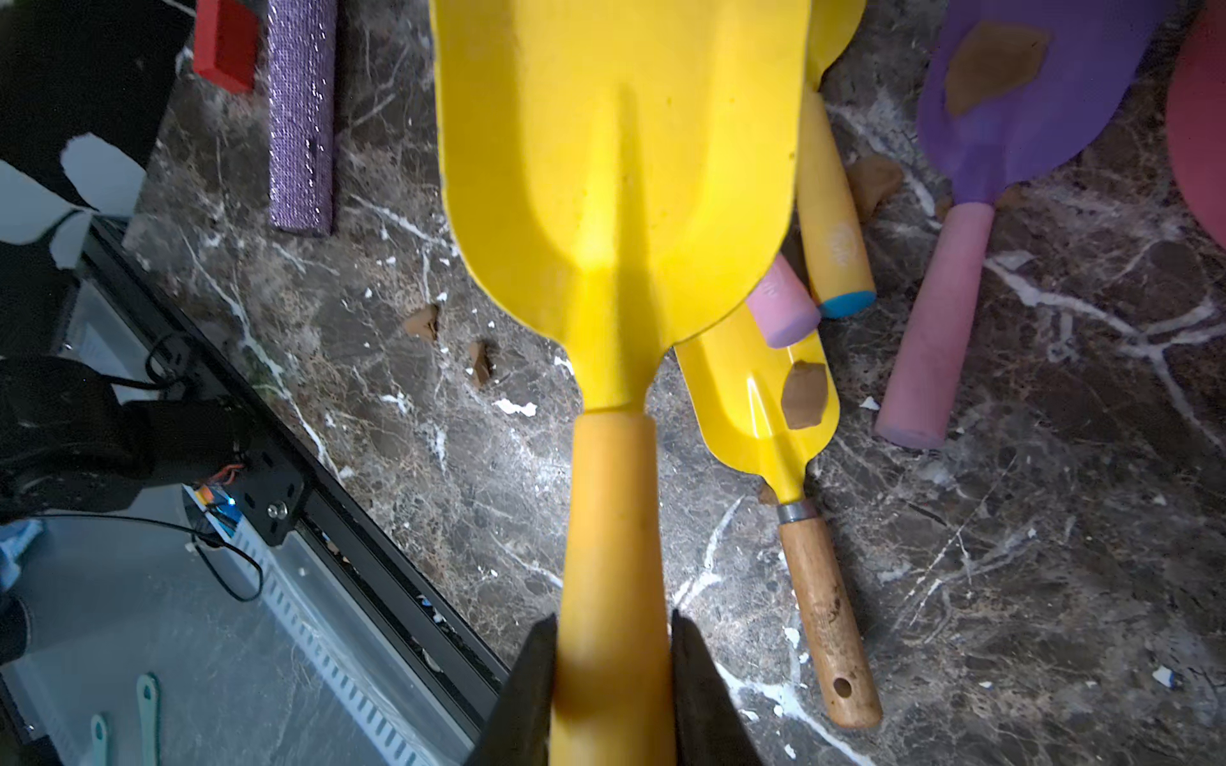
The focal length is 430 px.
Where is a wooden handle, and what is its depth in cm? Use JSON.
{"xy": [840, 663], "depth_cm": 18.5}
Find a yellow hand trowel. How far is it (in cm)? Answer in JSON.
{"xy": [619, 113], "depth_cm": 9.9}
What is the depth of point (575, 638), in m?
0.077
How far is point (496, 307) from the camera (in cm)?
28.8
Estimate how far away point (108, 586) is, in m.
0.448
